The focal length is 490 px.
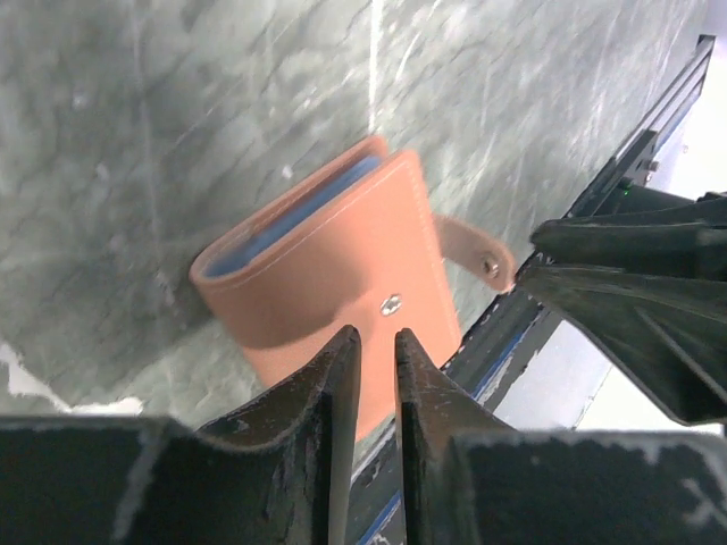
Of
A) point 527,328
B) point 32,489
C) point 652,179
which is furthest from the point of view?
point 652,179

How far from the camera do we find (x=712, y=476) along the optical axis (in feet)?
0.10

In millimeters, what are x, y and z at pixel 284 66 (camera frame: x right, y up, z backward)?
(-22, 57, -137)

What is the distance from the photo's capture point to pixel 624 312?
0.520 feet

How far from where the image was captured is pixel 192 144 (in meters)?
0.13

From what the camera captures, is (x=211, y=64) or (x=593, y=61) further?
(x=593, y=61)

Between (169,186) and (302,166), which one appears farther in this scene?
(302,166)

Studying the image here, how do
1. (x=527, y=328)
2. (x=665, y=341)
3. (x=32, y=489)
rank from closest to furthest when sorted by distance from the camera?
(x=32, y=489) < (x=665, y=341) < (x=527, y=328)

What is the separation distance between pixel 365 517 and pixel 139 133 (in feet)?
0.78

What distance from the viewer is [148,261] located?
0.13 m

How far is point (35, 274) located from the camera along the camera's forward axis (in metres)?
0.11

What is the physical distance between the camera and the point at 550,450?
32 mm

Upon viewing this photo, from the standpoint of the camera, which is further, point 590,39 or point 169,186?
point 590,39

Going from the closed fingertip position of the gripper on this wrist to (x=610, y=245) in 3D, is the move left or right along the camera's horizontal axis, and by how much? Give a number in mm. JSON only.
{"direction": "right", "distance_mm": 83}

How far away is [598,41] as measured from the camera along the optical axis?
0.29 meters

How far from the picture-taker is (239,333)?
0.14m

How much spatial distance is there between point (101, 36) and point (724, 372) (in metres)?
0.20

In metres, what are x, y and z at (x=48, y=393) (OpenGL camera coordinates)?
(-0.076, -0.029, -0.122)

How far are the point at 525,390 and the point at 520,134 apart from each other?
0.881 feet

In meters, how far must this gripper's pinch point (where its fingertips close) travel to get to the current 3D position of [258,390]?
0.06

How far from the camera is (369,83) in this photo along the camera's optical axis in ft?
0.53

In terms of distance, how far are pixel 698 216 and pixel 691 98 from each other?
0.52 meters

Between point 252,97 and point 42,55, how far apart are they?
0.158 ft

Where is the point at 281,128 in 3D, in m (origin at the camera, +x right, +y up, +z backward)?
(-0.023, 0.041, -0.143)

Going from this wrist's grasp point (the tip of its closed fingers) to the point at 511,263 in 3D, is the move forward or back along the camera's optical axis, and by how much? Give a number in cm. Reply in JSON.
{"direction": "forward", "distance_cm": 2.3}

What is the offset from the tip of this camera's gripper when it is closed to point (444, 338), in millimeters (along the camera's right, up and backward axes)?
(29, -8, -48)
